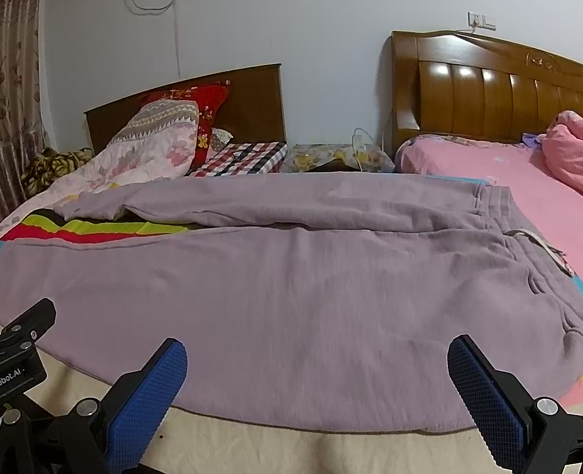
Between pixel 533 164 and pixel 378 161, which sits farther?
pixel 378 161

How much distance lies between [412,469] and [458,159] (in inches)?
42.87

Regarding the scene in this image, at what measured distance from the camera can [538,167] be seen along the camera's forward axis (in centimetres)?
90.7

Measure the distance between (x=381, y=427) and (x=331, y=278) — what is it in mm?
153

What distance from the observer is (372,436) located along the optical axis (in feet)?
0.51

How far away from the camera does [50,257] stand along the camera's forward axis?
0.39m

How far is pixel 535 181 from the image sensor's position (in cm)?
77.9

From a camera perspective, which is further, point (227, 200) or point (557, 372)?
point (227, 200)

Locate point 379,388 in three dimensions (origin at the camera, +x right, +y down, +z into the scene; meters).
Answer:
(0.055, 0.097, 0.180)

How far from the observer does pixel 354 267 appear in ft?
0.98

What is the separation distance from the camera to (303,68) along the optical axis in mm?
1516

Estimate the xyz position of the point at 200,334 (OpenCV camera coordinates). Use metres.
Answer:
(-0.077, 0.080, 0.247)

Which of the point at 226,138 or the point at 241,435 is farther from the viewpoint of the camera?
the point at 226,138

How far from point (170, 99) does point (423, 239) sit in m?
1.55

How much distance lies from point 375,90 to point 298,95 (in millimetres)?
418

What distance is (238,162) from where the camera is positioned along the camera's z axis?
4.747 ft

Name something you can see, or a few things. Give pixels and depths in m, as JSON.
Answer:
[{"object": "waistband", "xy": [520, 242], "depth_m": 0.278}]

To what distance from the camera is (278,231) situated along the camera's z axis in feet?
1.25
